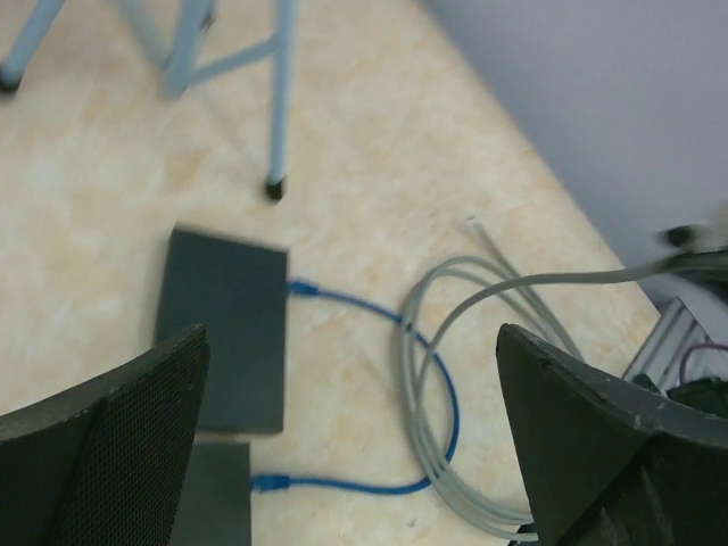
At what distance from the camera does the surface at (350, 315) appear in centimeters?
47.3 centimeters
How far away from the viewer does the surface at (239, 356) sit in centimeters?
37.5 centimeters
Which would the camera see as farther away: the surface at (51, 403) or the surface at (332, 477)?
the surface at (332, 477)
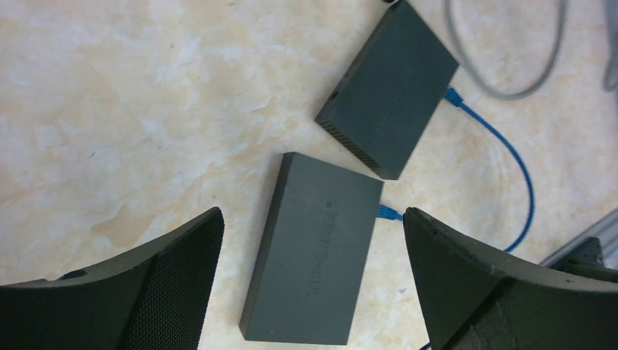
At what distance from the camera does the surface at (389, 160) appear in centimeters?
31.1 centimeters
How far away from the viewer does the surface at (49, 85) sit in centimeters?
21.4 centimeters
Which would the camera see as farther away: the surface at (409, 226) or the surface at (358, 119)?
the surface at (358, 119)
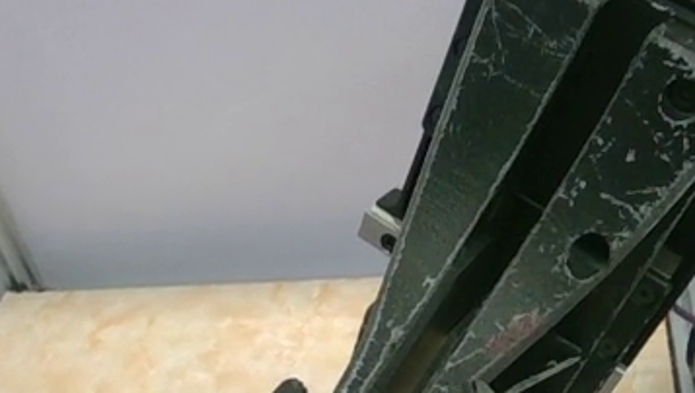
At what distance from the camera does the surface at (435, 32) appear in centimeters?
77.2 centimeters
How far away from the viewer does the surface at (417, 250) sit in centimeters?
16.5 centimeters
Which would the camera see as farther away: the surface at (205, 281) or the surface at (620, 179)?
the surface at (205, 281)
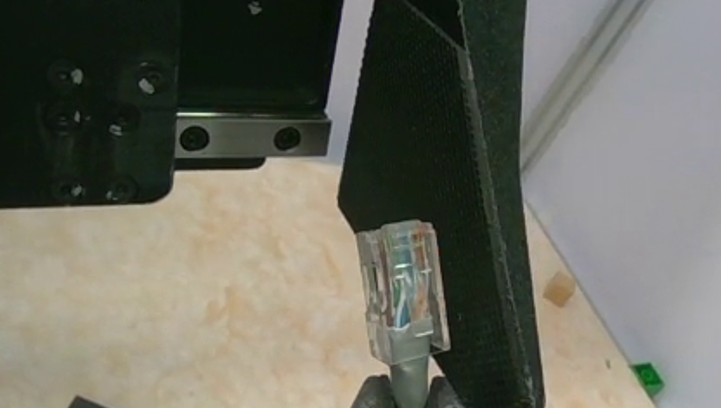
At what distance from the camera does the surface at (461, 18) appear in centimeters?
12.0 centimeters
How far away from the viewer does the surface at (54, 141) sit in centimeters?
14.2 centimeters
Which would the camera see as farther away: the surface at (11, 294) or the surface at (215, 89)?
the surface at (11, 294)
